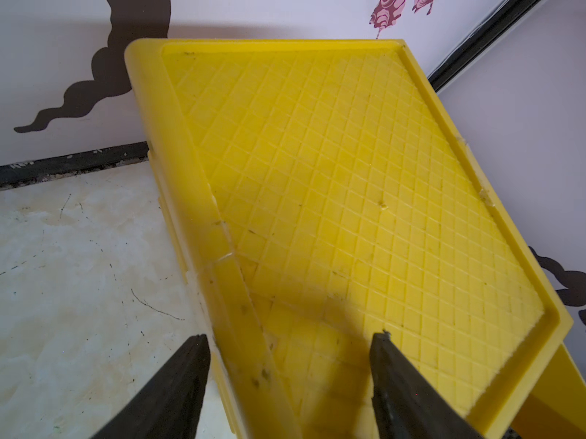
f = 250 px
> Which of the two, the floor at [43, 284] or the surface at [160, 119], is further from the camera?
the floor at [43, 284]
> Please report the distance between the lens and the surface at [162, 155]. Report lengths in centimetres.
about 8.7 centimetres
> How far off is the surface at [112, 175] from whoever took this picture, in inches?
about 10.9 inches
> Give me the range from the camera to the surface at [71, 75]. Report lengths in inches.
about 8.7 inches
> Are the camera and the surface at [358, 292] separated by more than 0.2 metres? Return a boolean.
false
